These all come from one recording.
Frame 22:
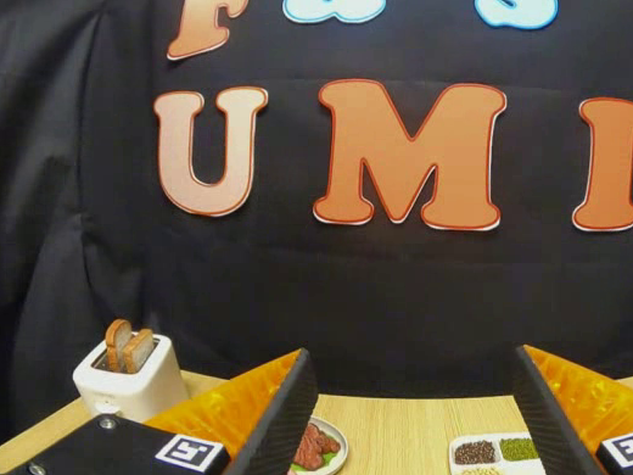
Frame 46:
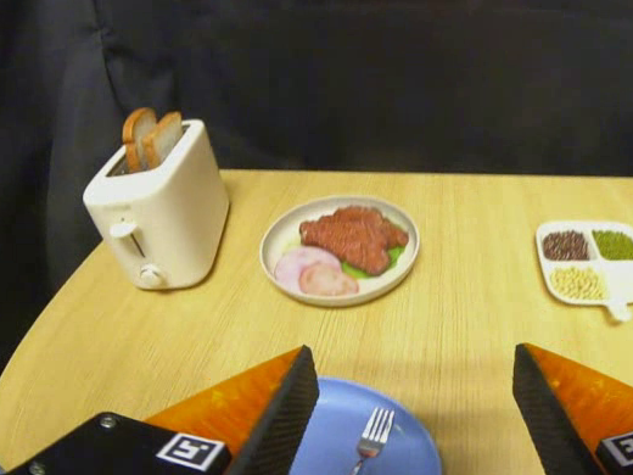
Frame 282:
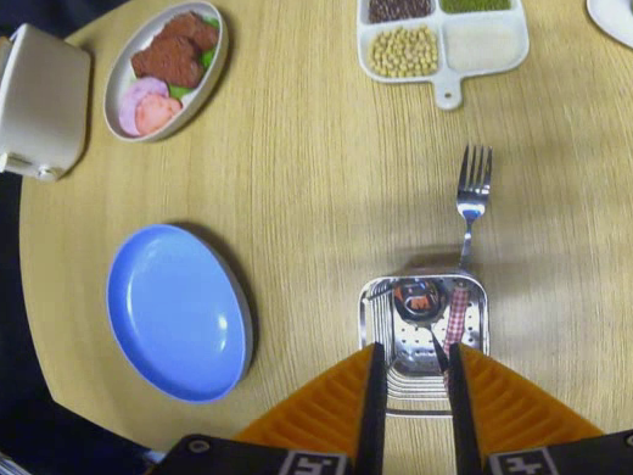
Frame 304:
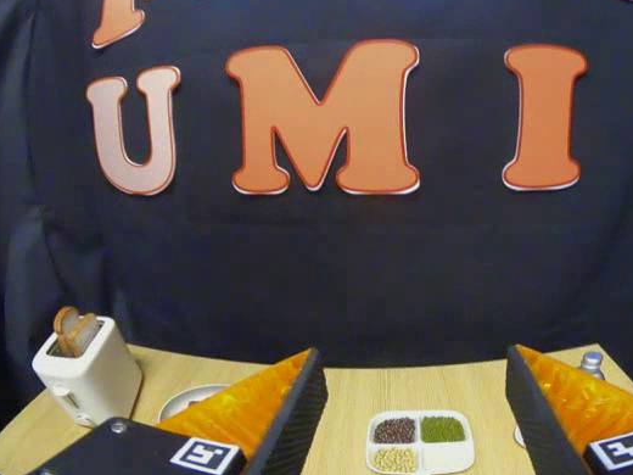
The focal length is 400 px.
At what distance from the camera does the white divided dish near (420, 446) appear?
19.7 inches
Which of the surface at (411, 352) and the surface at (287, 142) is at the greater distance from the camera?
the surface at (411, 352)
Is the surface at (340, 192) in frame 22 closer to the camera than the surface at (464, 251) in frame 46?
no
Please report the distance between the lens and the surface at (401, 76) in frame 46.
24.7 inches
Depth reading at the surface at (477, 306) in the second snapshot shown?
15.9 inches
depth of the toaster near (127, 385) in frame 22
18.6 inches
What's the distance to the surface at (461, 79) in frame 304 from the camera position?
23.6 inches
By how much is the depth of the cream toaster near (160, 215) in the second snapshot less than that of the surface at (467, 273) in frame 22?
12.0 inches
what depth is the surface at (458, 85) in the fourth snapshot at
23.8 inches
